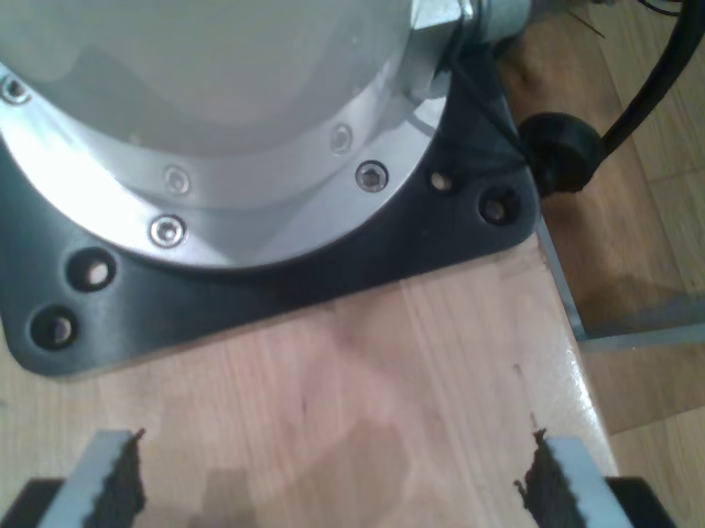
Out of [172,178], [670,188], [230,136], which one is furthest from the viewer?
[670,188]

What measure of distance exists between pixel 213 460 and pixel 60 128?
94 mm

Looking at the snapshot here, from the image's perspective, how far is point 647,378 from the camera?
93.5 cm

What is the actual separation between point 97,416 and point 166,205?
59mm

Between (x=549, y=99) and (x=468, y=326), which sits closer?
(x=468, y=326)

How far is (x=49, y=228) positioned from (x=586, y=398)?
154 millimetres

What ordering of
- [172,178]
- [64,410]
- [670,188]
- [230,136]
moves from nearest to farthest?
[230,136] → [172,178] → [64,410] → [670,188]

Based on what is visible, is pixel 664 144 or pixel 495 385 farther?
pixel 664 144

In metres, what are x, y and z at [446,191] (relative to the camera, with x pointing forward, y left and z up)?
(0.191, -0.026, 0.022)

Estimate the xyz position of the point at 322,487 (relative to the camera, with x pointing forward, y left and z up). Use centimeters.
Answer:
(18.1, 0.8, -5.9)

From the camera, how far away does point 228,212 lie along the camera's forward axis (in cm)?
17.3

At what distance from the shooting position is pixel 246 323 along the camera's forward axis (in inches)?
7.14

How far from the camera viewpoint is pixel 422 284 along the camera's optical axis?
191mm

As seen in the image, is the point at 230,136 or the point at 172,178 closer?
the point at 230,136

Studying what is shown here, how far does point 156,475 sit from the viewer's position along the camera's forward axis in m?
0.18

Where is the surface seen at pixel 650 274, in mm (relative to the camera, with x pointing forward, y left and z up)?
(967, -423, -8)

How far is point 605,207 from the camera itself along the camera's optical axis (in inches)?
38.21

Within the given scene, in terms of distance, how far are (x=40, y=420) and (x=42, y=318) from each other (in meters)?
0.03

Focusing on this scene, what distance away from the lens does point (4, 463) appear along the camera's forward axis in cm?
17.5

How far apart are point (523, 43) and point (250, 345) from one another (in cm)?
96.5

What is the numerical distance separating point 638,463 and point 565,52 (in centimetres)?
61.0

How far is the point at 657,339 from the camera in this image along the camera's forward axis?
1.792 feet

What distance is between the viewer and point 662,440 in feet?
3.02
